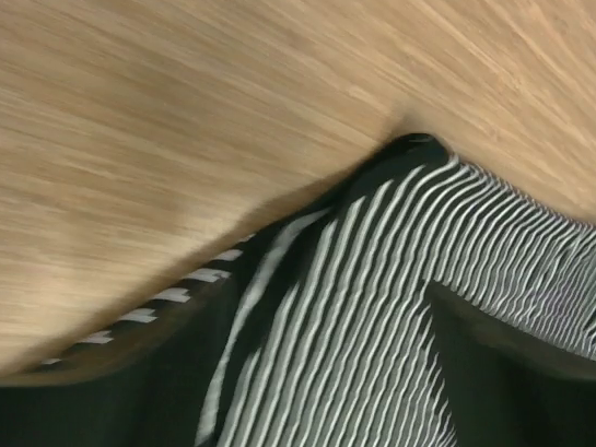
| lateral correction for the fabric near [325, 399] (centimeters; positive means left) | 0.5 |
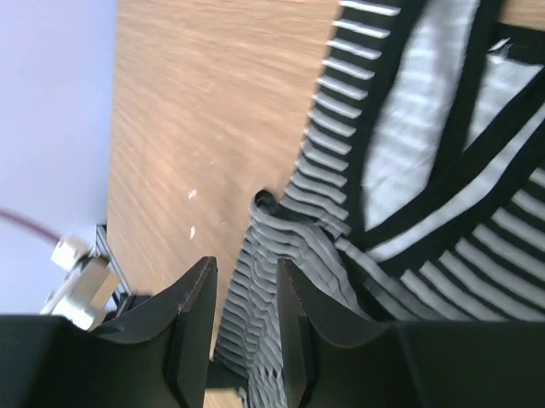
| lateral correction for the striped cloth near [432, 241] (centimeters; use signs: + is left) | -9.0 |
